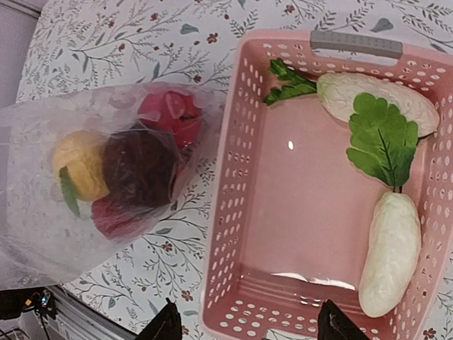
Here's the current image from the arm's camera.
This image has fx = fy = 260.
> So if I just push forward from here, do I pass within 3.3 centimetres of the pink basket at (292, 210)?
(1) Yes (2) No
(2)
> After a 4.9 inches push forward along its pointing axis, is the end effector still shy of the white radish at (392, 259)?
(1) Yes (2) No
(2)
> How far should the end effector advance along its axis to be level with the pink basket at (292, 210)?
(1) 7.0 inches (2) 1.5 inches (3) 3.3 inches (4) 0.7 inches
(1)
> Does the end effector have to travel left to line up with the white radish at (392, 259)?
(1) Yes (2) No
(2)
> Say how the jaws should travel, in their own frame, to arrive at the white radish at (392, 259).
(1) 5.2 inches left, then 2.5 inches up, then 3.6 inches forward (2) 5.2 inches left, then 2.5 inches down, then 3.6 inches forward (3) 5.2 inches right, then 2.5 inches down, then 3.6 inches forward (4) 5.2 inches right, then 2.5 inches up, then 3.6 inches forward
(3)
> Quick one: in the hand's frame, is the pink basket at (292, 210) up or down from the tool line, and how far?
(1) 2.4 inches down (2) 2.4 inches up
(1)
